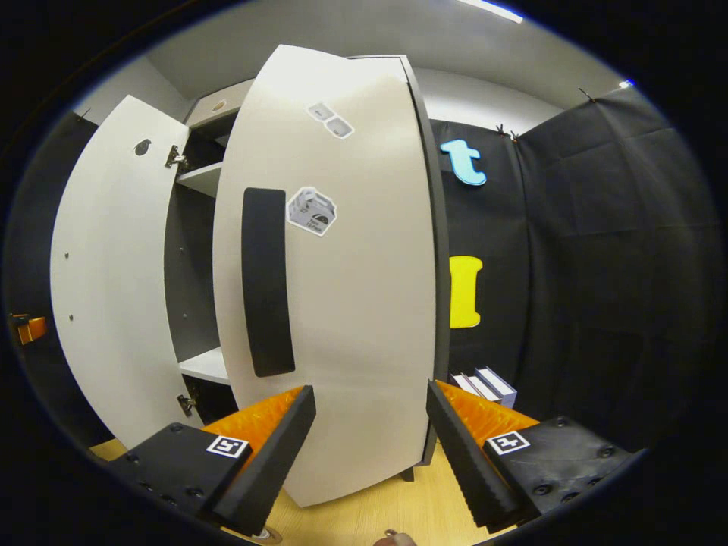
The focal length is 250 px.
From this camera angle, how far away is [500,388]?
1.445 ft

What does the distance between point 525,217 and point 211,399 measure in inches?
55.61

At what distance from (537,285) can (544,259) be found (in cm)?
13.8

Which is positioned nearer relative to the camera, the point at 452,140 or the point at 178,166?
the point at 178,166

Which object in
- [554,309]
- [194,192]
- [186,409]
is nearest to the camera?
[186,409]

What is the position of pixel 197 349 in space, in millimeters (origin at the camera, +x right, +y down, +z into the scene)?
(-367, 187, 419)

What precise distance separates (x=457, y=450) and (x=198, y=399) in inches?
21.67

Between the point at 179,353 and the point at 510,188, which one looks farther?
the point at 510,188

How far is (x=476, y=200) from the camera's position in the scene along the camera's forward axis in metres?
0.967

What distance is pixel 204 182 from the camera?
1.349ft

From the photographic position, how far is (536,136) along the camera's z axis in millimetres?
785

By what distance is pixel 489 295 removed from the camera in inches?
38.25

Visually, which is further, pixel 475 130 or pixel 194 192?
pixel 475 130

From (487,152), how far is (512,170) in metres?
0.163

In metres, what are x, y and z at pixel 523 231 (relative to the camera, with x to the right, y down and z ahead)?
(0.751, -0.226, 0.954)

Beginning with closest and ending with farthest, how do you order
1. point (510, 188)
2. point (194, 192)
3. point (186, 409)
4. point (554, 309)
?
point (186, 409), point (194, 192), point (554, 309), point (510, 188)

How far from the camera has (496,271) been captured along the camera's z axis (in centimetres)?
96.8

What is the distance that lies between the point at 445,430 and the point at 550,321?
1055 mm

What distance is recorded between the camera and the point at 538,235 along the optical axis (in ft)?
2.930

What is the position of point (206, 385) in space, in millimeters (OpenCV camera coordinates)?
(-367, 293, 420)

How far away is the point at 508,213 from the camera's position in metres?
0.959

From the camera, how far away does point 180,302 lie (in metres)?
0.391

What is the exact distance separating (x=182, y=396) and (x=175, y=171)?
1.690 feet
